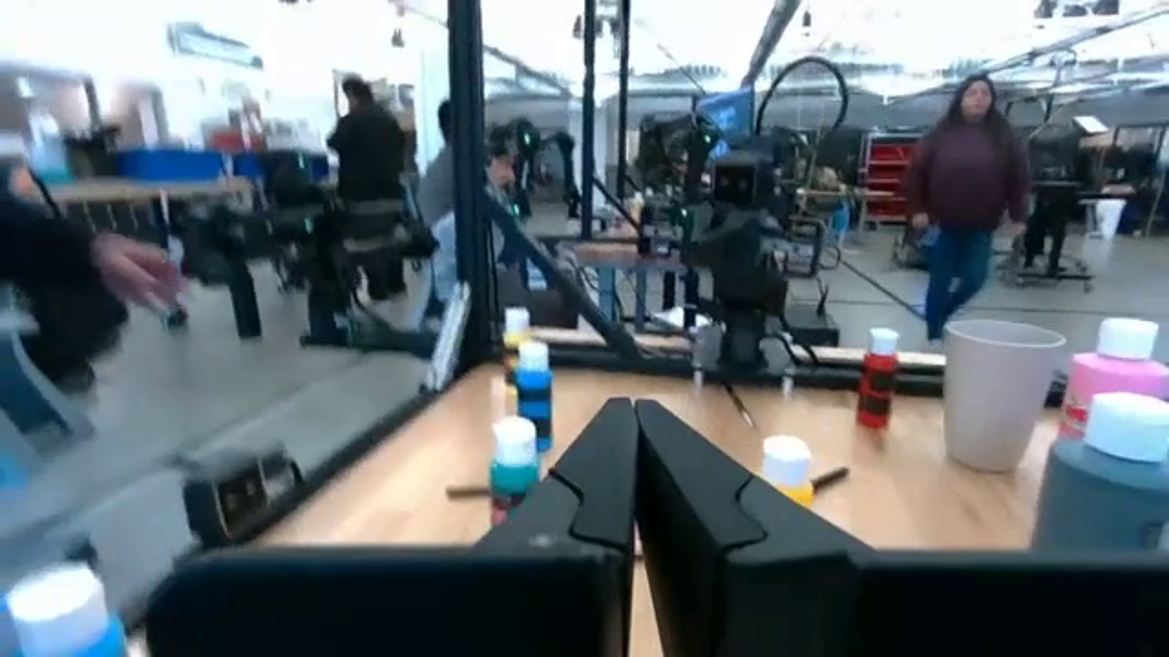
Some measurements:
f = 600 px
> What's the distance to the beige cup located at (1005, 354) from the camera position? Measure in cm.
48.9 centimetres
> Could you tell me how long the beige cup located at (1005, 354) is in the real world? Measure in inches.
5.4 inches
